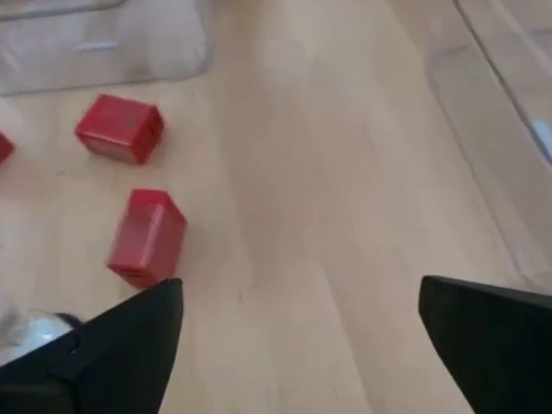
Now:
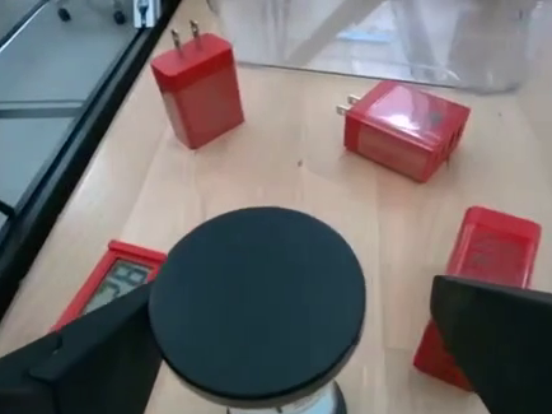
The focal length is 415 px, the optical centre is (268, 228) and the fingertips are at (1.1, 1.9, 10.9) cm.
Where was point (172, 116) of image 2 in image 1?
out of view
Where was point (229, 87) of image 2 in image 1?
out of view
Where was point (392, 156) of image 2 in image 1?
[115, 151]
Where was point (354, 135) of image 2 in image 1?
[88, 144]
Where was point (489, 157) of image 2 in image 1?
[185, 130]
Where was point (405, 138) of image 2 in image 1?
[114, 140]
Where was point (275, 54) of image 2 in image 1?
[26, 81]
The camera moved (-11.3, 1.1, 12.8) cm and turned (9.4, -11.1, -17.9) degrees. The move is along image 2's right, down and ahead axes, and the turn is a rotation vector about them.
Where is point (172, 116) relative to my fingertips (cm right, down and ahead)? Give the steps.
In image 1: out of view, so can't triangulate
Estimated depth ≈ 26.9 cm
Right of the camera = (x - centre x) × depth / focal length = (172 - 268) × 26.9 / 415 = -6.2 cm
Down from the camera = (y - centre y) × depth / focal length = (116 - 228) × 26.9 / 415 = -7.3 cm
From the fingertips = (right, down, depth) - fingertips = (-6.2, -7.3, 26.9) - (1.1, 1.9, 10.9) = (-7.3, -9.2, 16.0) cm
If I closed now, would that point be between the fingertips? no
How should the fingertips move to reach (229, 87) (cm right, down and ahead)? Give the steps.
In image 1: out of view, so can't triangulate
Estimated depth ≈ 26.3 cm
Right of the camera = (x - centre x) × depth / focal length = (229 - 268) × 26.3 / 415 = -2.5 cm
Down from the camera = (y - centre y) × depth / focal length = (87 - 228) × 26.3 / 415 = -8.9 cm
From the fingertips = (right, down, depth) - fingertips = (-2.5, -8.9, 26.3) - (1.1, 1.9, 10.9) = (-3.6, -10.8, 15.4) cm
If I closed now, would that point be between the fingertips? no
